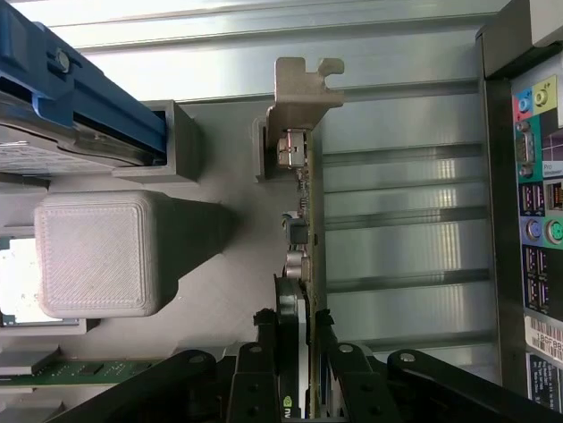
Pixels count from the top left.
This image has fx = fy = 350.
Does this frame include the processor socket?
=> no
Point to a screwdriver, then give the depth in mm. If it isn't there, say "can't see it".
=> can't see it
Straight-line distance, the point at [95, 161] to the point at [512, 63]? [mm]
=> 212 millimetres
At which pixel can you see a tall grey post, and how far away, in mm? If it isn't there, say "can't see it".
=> [101, 252], 76 millimetres
